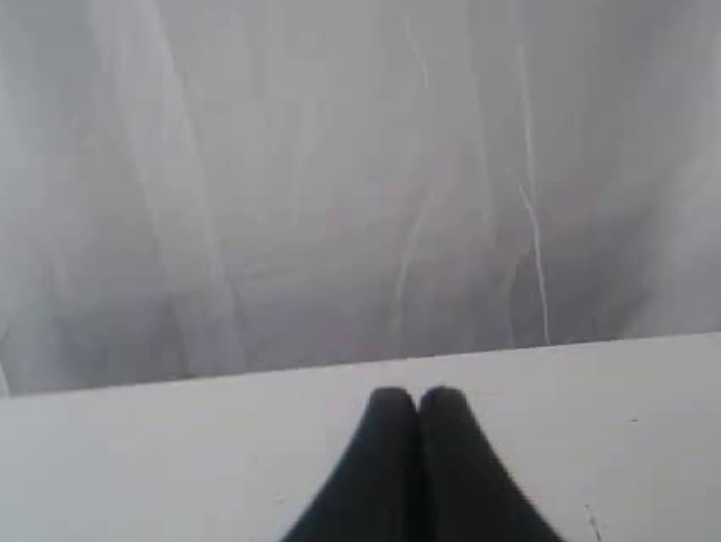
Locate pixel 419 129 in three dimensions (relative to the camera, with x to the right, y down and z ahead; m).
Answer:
(0.054, -0.128, 0.749)

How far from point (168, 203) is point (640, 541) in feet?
1.68

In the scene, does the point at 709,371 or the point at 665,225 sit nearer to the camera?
the point at 709,371

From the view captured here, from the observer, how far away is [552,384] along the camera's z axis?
2.197 feet

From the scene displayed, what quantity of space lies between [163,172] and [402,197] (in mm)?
225

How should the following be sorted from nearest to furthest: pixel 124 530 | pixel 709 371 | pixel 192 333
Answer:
pixel 124 530 < pixel 709 371 < pixel 192 333

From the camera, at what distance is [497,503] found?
0.09m

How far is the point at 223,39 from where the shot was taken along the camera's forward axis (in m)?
0.73

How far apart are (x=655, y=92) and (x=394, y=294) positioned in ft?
1.00

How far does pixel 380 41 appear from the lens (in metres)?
0.72

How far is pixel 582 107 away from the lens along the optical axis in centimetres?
72.6

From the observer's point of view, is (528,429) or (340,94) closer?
(528,429)

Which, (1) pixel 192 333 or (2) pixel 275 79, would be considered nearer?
(2) pixel 275 79

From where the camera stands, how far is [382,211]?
2.565ft

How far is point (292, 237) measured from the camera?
0.80 m

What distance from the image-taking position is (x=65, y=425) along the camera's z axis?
0.73m

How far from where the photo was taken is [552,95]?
72.5 cm

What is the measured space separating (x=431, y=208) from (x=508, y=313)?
13.0 cm

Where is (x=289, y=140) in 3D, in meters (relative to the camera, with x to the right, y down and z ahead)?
(-0.065, -0.120, 0.764)

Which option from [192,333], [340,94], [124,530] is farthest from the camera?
[192,333]

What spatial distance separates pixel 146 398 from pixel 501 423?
318 millimetres

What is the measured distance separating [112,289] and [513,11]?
1.532ft

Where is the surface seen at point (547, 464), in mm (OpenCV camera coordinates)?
(127, 131, 573)
